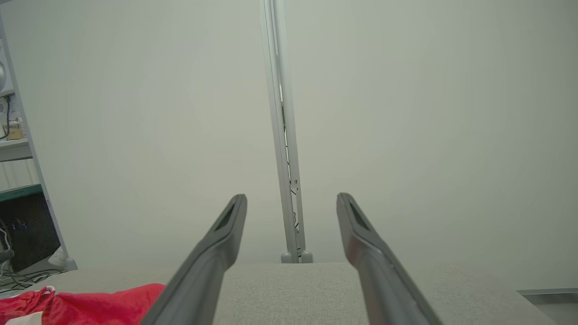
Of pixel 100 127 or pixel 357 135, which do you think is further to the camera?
pixel 100 127

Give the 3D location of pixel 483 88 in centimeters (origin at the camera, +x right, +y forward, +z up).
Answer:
(54.0, 59.3, 25.4)

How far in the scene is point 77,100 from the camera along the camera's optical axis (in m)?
0.756

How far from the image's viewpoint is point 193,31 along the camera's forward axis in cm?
66.5

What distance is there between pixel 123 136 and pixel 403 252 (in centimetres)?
102.9

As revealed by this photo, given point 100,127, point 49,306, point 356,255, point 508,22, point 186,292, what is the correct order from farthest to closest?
point 100,127 → point 508,22 → point 49,306 → point 356,255 → point 186,292

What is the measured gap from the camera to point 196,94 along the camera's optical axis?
2.307ft

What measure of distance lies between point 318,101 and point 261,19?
286mm

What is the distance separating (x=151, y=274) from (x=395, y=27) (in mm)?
890

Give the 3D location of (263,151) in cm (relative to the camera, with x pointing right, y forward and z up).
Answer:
(-8.2, 71.5, 9.1)

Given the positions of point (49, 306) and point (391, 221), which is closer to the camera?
point (49, 306)

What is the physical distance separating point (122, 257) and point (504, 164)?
4.432 ft

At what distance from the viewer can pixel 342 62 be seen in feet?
2.100

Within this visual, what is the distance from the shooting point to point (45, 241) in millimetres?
1302

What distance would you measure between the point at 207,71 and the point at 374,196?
65.1 cm

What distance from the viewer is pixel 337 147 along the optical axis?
0.689 m

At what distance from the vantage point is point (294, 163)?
0.719 meters

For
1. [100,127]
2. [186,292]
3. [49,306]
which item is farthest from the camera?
[100,127]

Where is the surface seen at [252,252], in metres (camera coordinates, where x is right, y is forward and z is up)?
(-0.127, 0.787, -0.256)

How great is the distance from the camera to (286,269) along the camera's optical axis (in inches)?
18.69

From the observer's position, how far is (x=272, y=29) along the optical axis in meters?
0.639

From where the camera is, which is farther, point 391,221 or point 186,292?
point 391,221

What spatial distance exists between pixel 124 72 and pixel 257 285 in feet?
2.602
